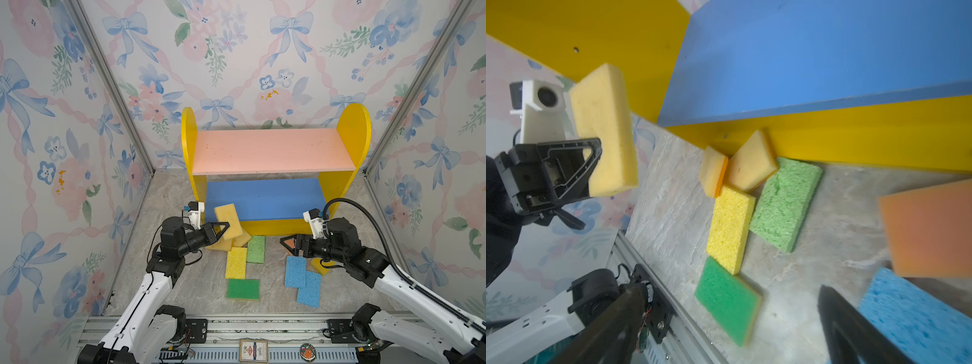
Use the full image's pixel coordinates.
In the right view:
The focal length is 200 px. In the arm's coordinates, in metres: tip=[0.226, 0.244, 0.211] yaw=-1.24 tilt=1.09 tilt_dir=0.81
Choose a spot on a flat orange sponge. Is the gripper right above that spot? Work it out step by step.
Flat orange sponge: pixel (958, 223)
Going straight down, the gripper lands at: (845, 288)
Gap right in the image: about 0.103 m
Gap up in the image: about 0.045 m
Image right, in the arm's axes = (cos(yaw), sin(yaw)) = (cos(-1.24), sin(-1.24)) = (0.325, -0.946)
Image up, in the arm's axes = (-sin(yaw), cos(yaw)) = (0.946, 0.325)
Move = gap right * image right + gap up * image up = 0.103 * (0.325, -0.946) + 0.045 * (0.946, 0.325) = (0.076, -0.083) m
Target = tip + move = (0.226, 0.244) + (0.076, -0.083) = (0.302, 0.161) m
Length of the move = sqrt(0.076^2 + (-0.083)^2) = 0.113 m
Lined up (within 0.02 m)? 0.113 >= 0.02, so no
